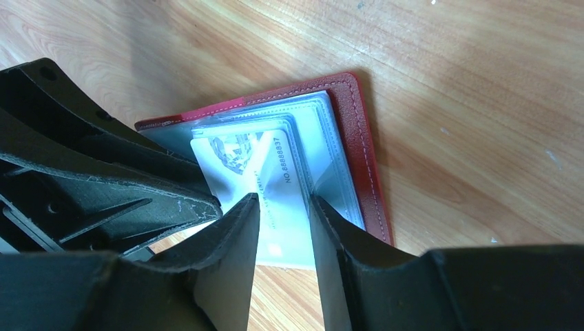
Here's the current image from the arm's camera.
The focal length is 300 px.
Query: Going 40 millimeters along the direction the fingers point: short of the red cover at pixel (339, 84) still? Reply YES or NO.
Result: NO.
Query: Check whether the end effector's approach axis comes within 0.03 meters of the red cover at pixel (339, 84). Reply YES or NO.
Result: NO.
